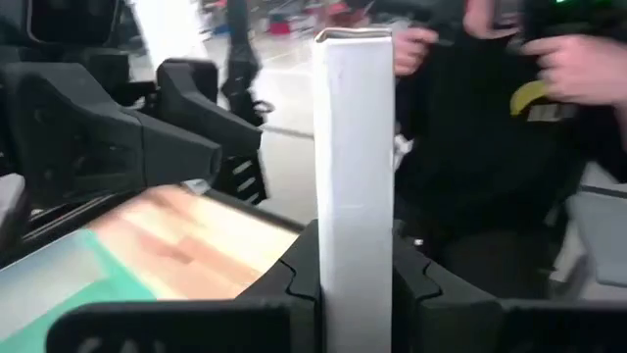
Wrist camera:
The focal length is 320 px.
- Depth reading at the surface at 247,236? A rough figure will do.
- 51 centimetres
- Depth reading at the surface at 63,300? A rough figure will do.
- 40 centimetres
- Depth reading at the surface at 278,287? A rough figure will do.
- 6 centimetres
